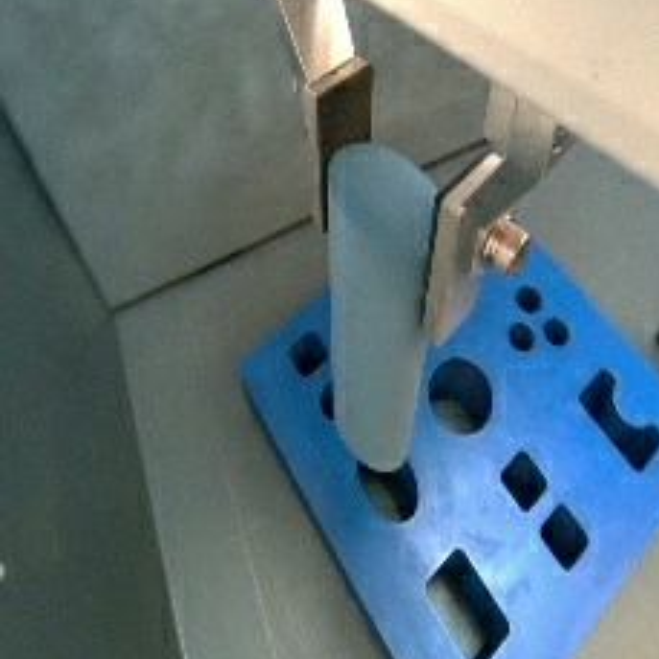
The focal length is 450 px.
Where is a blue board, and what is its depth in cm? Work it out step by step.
Pixel: (513, 528)
Edges: (335, 555), (655, 372)
Size in the image = √((655 − 335)² + (555 − 372)²) = 369 px
Real size ≈ 23.8 cm
Distance from the camera = focal length × real size ÷ size in the image = 450 × 23.8 ÷ 369 = 29.0 cm
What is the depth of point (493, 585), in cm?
25.7
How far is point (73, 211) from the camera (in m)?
0.35
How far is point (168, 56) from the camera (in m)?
0.35
